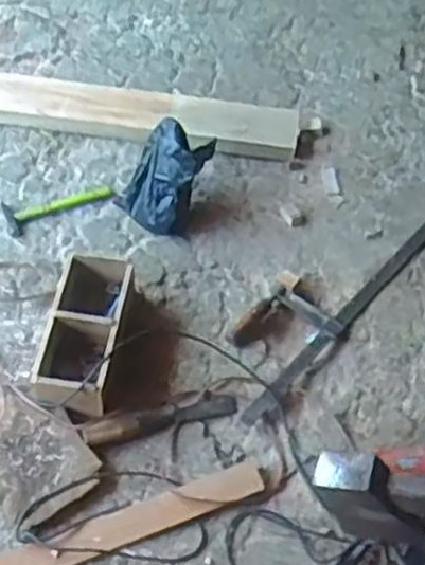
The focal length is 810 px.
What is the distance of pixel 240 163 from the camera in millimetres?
1816

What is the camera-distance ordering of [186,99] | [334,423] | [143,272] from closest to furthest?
[334,423]
[143,272]
[186,99]

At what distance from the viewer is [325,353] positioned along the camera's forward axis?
1538 mm

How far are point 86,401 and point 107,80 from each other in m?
0.90

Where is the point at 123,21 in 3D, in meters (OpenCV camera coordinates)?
(-0.220, -0.629, 2.060)

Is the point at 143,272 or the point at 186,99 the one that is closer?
the point at 143,272

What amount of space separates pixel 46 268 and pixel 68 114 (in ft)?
1.30

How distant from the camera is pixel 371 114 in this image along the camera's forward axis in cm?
193.2

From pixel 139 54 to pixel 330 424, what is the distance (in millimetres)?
1034

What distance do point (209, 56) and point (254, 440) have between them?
101.6 centimetres

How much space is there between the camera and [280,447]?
141.8 cm

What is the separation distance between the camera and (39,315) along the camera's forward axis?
153.9 centimetres

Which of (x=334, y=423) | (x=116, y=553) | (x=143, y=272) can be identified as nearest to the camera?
(x=116, y=553)

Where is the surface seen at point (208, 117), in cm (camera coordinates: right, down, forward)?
(-1.1, -35.6, 183.9)

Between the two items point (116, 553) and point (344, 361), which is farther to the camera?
point (344, 361)

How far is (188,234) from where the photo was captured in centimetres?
167.4

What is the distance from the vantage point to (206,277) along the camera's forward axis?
163.6 centimetres

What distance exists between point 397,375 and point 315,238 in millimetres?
344

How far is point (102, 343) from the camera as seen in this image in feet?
4.77

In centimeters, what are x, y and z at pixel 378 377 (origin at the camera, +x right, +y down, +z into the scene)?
(31.0, 17.9, 151.0)

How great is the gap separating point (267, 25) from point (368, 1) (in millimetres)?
270

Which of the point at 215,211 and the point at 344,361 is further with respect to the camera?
the point at 215,211

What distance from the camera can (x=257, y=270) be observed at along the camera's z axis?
64.82 inches
